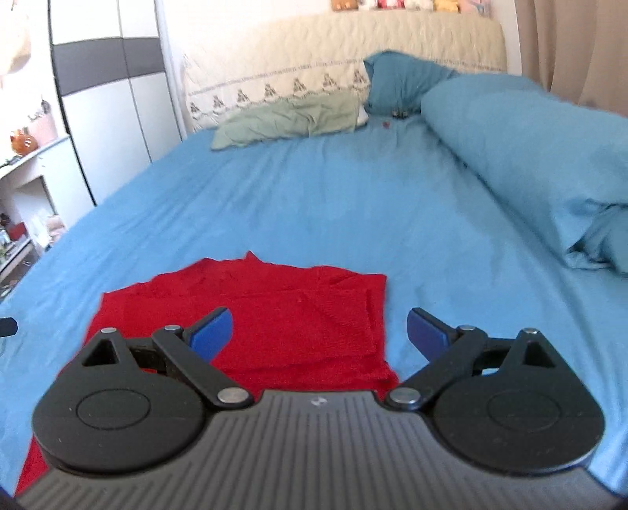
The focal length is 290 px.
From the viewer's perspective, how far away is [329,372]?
254 mm

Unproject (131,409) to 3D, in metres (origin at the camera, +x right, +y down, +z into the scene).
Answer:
(-0.040, 0.034, 0.046)

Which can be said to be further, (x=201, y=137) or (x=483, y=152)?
(x=201, y=137)

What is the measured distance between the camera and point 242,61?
1.26m

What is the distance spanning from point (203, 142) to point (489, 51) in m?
1.48

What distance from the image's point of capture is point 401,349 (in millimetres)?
267

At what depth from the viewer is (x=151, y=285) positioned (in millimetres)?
406

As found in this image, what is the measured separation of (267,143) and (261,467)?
1122 millimetres

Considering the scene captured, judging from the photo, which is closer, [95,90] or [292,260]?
[292,260]

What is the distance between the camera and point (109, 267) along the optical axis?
46.8 centimetres

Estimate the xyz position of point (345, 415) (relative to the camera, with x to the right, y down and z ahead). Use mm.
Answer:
(6, 34, 53)

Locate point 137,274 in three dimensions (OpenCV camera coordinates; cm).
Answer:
(-31.3, 4.7, 43.9)

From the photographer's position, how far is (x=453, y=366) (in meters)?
0.07

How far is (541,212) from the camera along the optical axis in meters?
0.34

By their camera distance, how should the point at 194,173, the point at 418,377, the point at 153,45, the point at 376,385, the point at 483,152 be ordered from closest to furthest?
the point at 418,377
the point at 376,385
the point at 483,152
the point at 194,173
the point at 153,45

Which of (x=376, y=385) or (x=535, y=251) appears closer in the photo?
(x=376, y=385)

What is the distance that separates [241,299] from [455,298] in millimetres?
257

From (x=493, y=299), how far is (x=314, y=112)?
0.93 metres

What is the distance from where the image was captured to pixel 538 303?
26.1 cm

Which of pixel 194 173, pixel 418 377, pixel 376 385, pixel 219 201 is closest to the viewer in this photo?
pixel 418 377

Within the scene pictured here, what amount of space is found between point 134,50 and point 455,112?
5.284ft

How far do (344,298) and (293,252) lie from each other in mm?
131

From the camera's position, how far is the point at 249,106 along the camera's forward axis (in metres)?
1.37
